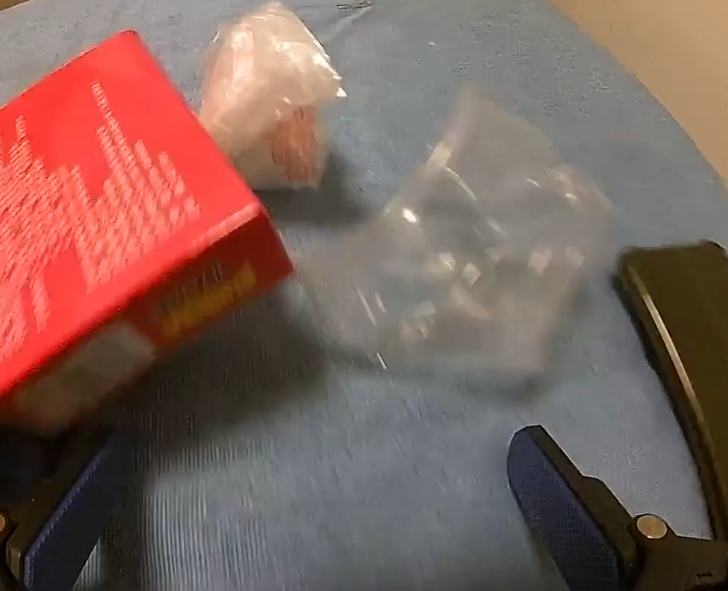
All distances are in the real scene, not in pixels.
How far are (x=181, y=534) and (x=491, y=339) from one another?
0.098 m

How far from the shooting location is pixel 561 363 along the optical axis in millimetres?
126

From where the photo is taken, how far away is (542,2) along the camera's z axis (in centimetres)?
24.9

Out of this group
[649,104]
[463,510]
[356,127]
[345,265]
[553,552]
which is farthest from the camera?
[649,104]

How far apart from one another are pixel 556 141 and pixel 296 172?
4.51 inches

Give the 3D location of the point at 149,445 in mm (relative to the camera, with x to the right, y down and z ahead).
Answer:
(-53, 38, 101)

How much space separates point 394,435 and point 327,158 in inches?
3.69

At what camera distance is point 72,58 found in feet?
0.555

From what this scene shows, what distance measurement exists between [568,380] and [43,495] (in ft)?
0.445

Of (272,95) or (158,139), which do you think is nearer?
(158,139)

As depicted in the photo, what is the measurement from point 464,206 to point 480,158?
27 mm

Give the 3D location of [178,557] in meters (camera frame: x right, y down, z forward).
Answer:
(-0.043, 0.063, 0.089)

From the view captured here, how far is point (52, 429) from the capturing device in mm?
88

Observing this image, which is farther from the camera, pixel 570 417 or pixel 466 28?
pixel 466 28

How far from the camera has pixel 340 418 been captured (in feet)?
0.365

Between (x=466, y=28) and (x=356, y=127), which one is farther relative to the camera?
(x=466, y=28)

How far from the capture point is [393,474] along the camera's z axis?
0.348 feet

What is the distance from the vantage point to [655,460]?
114 millimetres

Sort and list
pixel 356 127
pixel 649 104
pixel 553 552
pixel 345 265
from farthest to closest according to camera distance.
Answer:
pixel 649 104
pixel 356 127
pixel 345 265
pixel 553 552

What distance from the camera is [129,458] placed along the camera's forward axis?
96mm

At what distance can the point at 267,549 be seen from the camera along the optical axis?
0.093 m

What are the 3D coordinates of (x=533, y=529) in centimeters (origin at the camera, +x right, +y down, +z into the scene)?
(4.6, 6.1, 10.2)

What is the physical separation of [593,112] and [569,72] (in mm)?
33
